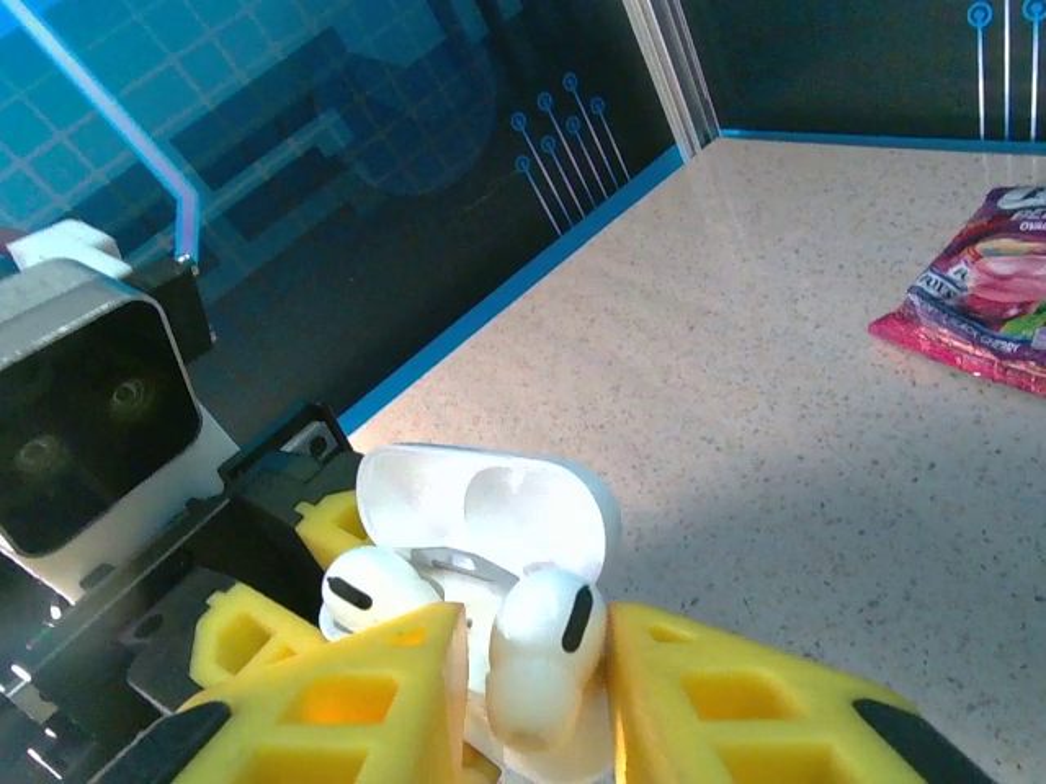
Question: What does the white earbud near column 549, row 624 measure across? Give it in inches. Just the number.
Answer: 0.5

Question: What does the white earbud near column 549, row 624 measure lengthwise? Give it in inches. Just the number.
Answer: 0.9

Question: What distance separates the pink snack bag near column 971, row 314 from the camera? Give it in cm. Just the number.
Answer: 35.5

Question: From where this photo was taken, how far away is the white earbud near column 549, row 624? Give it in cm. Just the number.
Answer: 8.1

